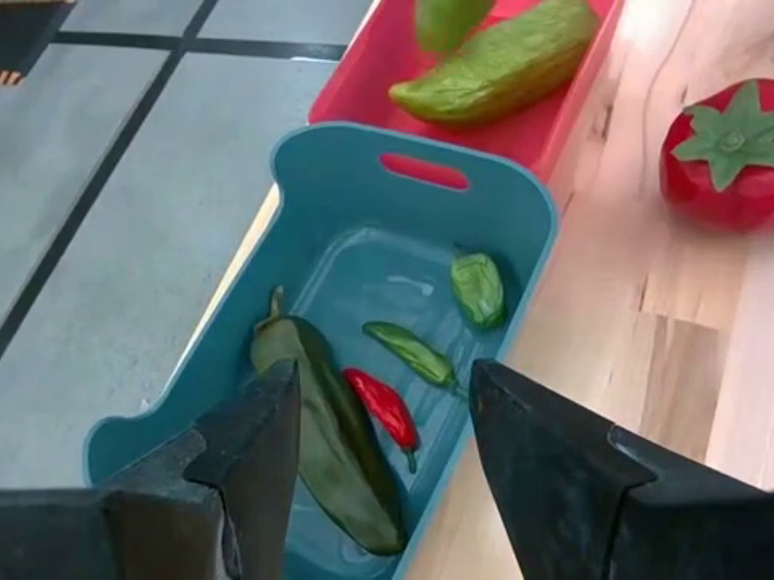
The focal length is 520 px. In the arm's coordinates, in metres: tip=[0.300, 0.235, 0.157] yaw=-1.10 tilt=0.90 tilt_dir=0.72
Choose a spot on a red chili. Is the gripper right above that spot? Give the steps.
Red chili: pixel (384, 403)
Spot straight below the gripper: (440, 464)
Error right in the image ~ -0.032 m
Error up in the image ~ 0.045 m
Image right, in the arm's axes = (cos(yaw), sin(yaw)) = (cos(-1.10), sin(-1.10)) = (0.454, -0.891)
Image up, in the arm's axes = (-sin(yaw), cos(yaw)) = (0.891, 0.454)
Move = error right * image right + error up * image up = -0.032 * (0.454, -0.891) + 0.045 * (0.891, 0.454) = (0.026, 0.049) m
Goal = tip + move = (0.300, 0.235) + (0.026, 0.049) = (0.326, 0.284) m
Length of the move = sqrt(0.026**2 + 0.049**2) = 0.055 m
Lined up (within 0.02 m)? 0.055 >= 0.02, so no
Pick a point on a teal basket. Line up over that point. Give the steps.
Teal basket: pixel (399, 200)
Spot straight below the gripper: (440, 464)
Error right in the image ~ -0.013 m
Error up in the image ~ 0.145 m
Image right, in the arm's axes = (cos(yaw), sin(yaw)) = (cos(-1.10), sin(-1.10)) = (0.454, -0.891)
Image up, in the arm's axes = (-sin(yaw), cos(yaw)) = (0.891, 0.454)
Move = error right * image right + error up * image up = -0.013 * (0.454, -0.891) + 0.145 * (0.891, 0.454) = (0.123, 0.077) m
Goal = tip + move = (0.300, 0.235) + (0.123, 0.077) = (0.423, 0.312) m
Length of the move = sqrt(0.123**2 + 0.077**2) = 0.145 m
Lined up before moving (within 0.02 m)? 0.145 >= 0.02, so no
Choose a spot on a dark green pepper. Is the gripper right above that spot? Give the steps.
Dark green pepper: pixel (434, 368)
Spot straight below the gripper: (440, 464)
Error right in the image ~ -0.006 m
Error up in the image ~ 0.060 m
Image right, in the arm's axes = (cos(yaw), sin(yaw)) = (cos(-1.10), sin(-1.10)) = (0.454, -0.891)
Image up, in the arm's axes = (-sin(yaw), cos(yaw)) = (0.891, 0.454)
Move = error right * image right + error up * image up = -0.006 * (0.454, -0.891) + 0.060 * (0.891, 0.454) = (0.051, 0.033) m
Goal = tip + move = (0.300, 0.235) + (0.051, 0.033) = (0.351, 0.268) m
Length of the move = sqrt(0.051**2 + 0.033**2) = 0.061 m
Lined up (within 0.02 m)? 0.061 >= 0.02, so no
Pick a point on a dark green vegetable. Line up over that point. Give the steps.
Dark green vegetable: pixel (478, 284)
Spot straight below the gripper: (440, 464)
Error right in the image ~ 0.021 m
Error up in the image ~ 0.096 m
Image right, in the arm's axes = (cos(yaw), sin(yaw)) = (cos(-1.10), sin(-1.10)) = (0.454, -0.891)
Image up, in the arm's axes = (-sin(yaw), cos(yaw)) = (0.891, 0.454)
Move = error right * image right + error up * image up = 0.021 * (0.454, -0.891) + 0.096 * (0.891, 0.454) = (0.095, 0.025) m
Goal = tip + move = (0.300, 0.235) + (0.095, 0.025) = (0.395, 0.260) m
Length of the move = sqrt(0.095**2 + 0.025**2) = 0.098 m
Lined up before moving (within 0.02 m)? 0.098 >= 0.02, so no
